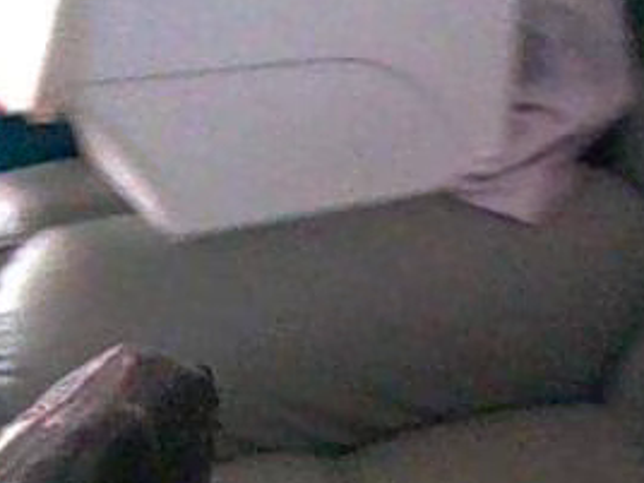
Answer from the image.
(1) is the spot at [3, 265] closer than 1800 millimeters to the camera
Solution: yes
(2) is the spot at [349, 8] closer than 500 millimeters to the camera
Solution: no
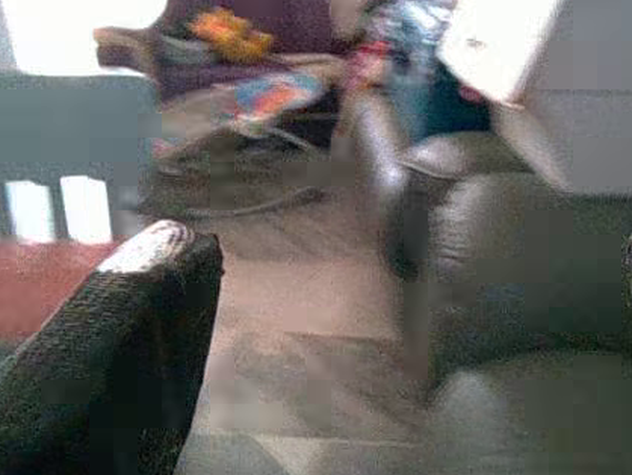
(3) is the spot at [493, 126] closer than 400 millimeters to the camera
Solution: no
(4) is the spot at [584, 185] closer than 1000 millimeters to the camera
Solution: yes
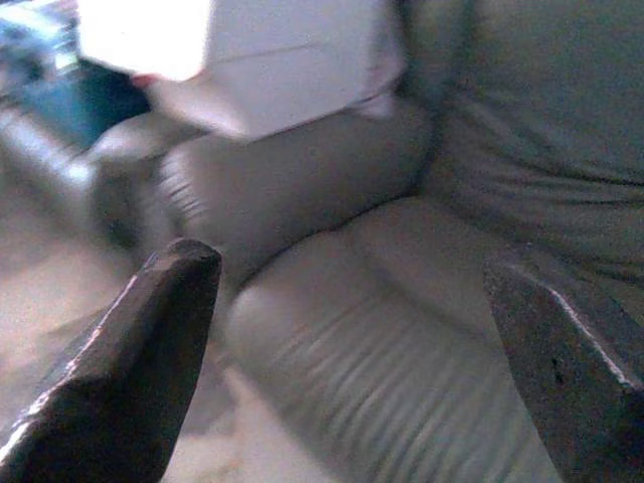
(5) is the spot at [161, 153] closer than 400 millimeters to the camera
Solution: no
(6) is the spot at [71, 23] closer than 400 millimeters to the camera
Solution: no
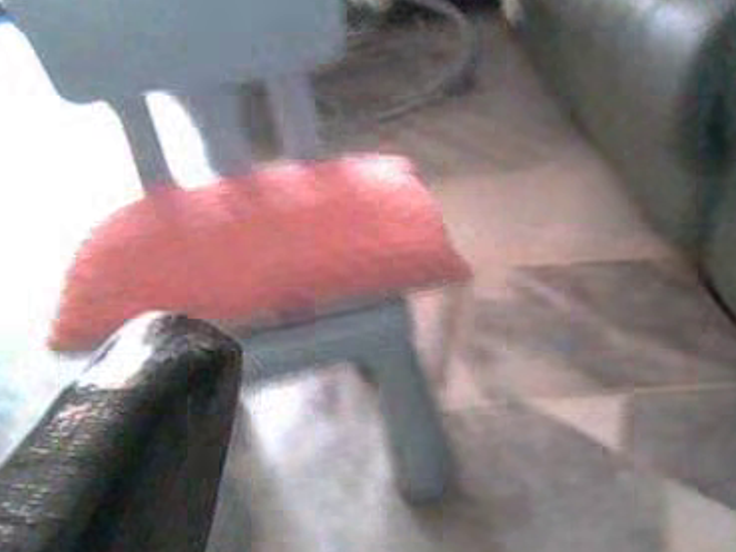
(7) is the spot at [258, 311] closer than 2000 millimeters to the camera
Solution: yes
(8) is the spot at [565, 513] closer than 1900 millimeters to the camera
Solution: yes
